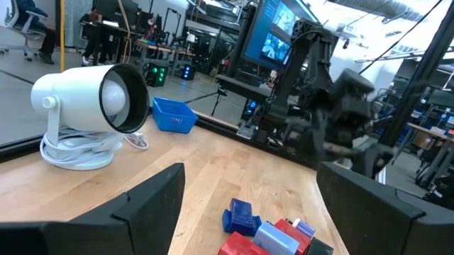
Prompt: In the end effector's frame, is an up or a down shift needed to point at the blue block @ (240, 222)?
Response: down

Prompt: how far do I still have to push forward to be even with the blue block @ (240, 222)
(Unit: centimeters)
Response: approx. 17.2 centimeters

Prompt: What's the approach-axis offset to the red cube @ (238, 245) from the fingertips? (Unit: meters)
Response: approx. 0.129 meters

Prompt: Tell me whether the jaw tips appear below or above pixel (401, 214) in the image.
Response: above

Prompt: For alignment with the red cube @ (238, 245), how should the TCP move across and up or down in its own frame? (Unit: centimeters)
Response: right 0.2 centimeters; down 18.4 centimeters

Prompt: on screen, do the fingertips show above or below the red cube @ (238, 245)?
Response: above

